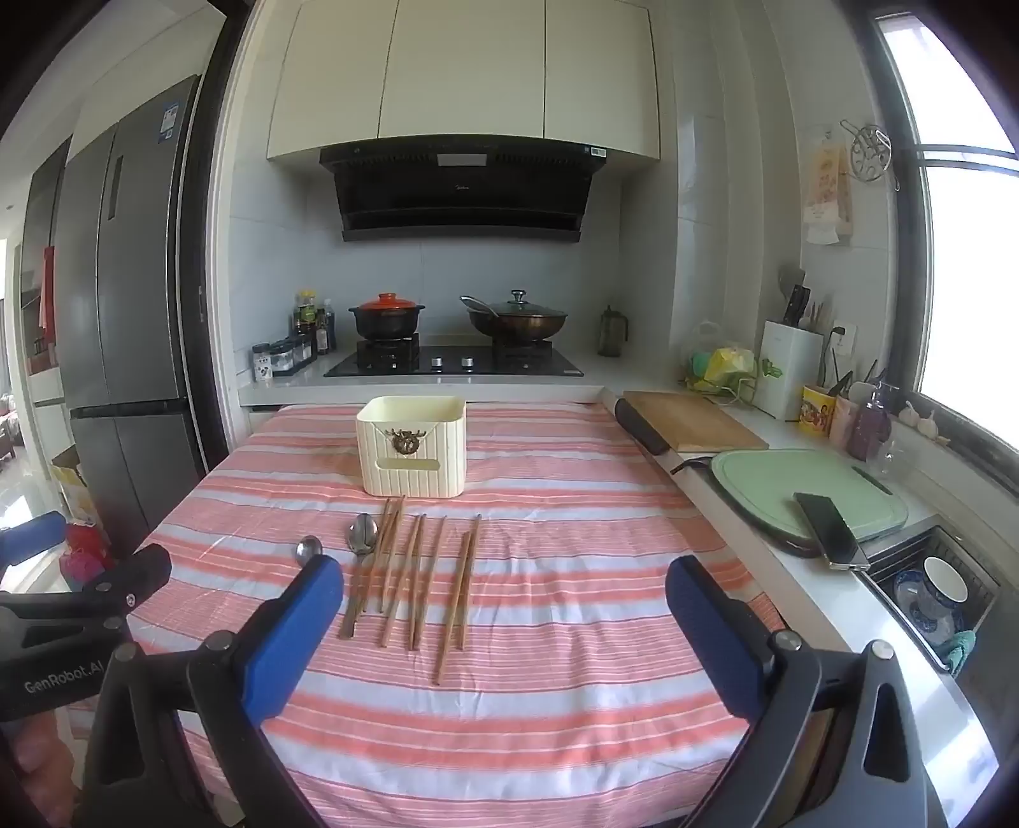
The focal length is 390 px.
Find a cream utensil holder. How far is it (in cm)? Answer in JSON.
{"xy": [412, 441], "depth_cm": 55.3}
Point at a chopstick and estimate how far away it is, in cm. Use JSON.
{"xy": [437, 544], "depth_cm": 49.0}
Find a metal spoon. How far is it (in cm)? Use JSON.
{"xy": [309, 544], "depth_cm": 43.8}
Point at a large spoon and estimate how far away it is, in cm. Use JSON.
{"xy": [362, 533], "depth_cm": 48.0}
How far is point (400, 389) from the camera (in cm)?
97.5
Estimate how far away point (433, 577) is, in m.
0.435
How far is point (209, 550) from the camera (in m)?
0.418
